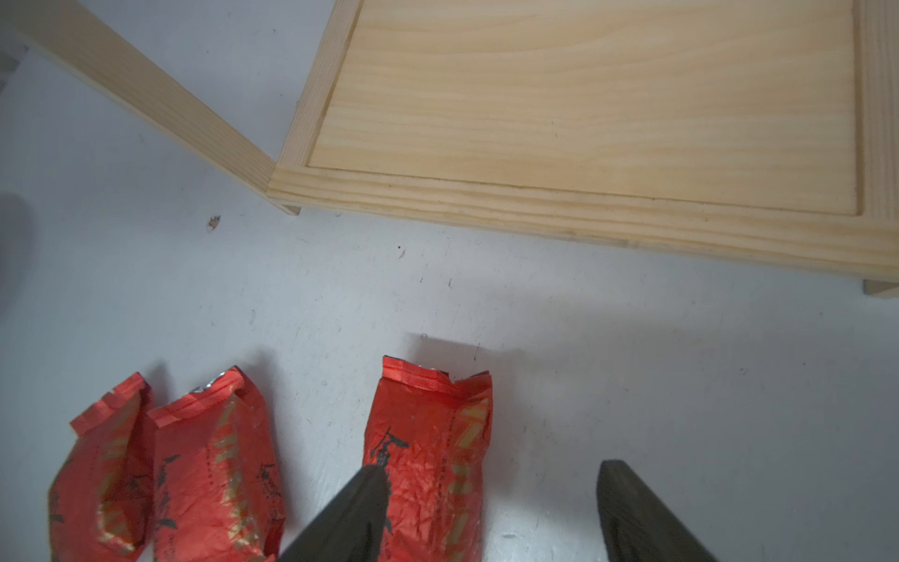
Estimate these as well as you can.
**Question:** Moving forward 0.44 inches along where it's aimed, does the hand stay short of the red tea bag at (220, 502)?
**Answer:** Yes

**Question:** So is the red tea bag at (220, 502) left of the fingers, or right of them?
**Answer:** Left

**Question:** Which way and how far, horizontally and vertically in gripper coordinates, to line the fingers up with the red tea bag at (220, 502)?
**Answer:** Left by 4.4 inches and down by 2.1 inches

